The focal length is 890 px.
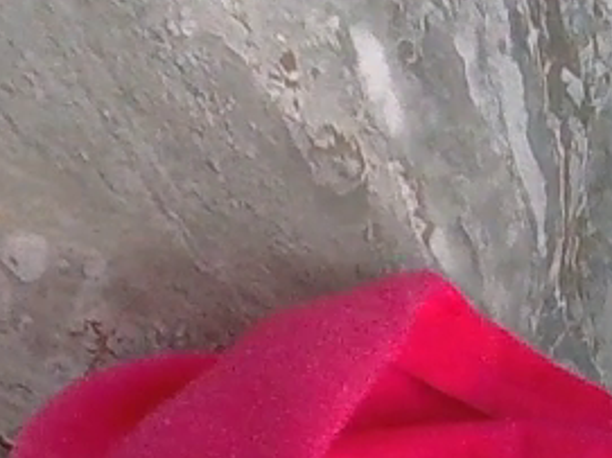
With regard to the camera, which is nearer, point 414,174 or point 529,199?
point 414,174

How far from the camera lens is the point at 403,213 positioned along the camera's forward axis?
263 mm

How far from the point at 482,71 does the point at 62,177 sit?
14.7 cm

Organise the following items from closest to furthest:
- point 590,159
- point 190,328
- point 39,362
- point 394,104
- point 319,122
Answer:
point 39,362 → point 190,328 → point 319,122 → point 394,104 → point 590,159

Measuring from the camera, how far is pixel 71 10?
185 mm

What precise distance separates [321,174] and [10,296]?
0.093 metres

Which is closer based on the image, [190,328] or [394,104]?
[190,328]

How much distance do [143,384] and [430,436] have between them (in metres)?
0.100

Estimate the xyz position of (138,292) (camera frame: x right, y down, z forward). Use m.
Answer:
(-0.038, 0.014, 0.201)

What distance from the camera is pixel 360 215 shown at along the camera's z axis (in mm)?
250

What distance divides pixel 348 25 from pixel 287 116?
0.032 meters

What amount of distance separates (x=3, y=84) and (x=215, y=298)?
7.3 centimetres

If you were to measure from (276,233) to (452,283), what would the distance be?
76 mm

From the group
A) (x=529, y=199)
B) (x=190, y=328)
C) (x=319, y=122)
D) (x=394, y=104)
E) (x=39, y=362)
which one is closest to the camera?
(x=39, y=362)

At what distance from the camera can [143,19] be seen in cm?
19.8

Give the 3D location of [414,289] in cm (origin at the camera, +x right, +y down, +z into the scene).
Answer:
(2.9, 1.7, 24.7)

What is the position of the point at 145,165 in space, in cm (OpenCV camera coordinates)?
(-3.6, -1.4, 20.0)

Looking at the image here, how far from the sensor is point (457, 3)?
27.2cm

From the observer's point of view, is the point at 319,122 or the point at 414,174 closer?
the point at 319,122

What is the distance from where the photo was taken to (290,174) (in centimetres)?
23.1

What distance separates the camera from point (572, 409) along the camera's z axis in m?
0.282

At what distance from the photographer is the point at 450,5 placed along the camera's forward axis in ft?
0.886

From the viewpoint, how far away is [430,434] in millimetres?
248
